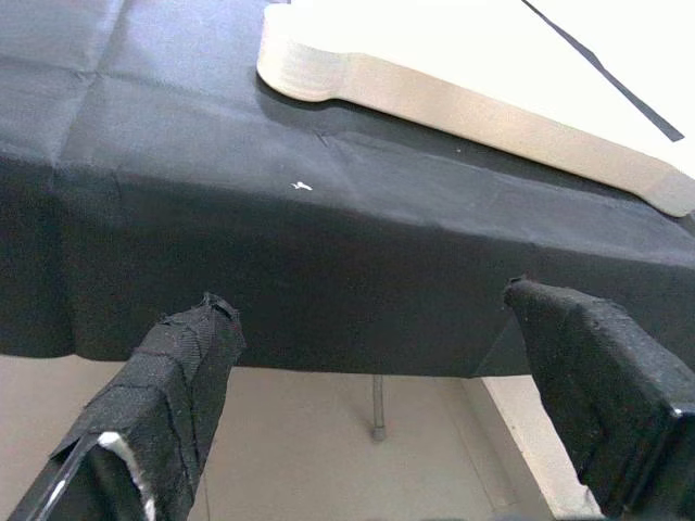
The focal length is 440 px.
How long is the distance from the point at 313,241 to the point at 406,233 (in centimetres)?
5.0

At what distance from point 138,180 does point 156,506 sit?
0.147 metres

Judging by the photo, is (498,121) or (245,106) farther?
(498,121)

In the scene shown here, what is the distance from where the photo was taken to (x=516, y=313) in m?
0.104

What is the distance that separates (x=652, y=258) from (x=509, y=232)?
0.132m

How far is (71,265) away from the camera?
0.619 ft

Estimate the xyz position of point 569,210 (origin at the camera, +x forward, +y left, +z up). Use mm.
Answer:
(314, -156, 38)

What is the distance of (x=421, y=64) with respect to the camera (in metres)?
0.300

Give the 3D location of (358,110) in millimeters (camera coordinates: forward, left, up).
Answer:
(296, -4, 103)

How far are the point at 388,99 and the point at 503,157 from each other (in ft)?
0.334

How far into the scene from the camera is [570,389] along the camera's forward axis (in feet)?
0.264

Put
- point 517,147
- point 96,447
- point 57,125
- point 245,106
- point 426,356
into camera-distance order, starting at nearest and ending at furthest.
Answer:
point 96,447, point 57,125, point 245,106, point 426,356, point 517,147

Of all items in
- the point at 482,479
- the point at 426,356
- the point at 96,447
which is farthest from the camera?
the point at 482,479

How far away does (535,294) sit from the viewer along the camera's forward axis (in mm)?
95

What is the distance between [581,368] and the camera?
7.7 centimetres

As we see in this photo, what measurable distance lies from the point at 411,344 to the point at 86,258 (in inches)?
7.28

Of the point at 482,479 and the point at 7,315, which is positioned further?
the point at 482,479

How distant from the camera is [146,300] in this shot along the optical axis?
0.208m

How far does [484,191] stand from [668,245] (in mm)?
171

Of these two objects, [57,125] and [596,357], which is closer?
[596,357]

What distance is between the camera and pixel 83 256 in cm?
18.7

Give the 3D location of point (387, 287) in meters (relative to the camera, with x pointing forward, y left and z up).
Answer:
(0.244, -0.019, -0.014)

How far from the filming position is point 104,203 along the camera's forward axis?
0.584 ft
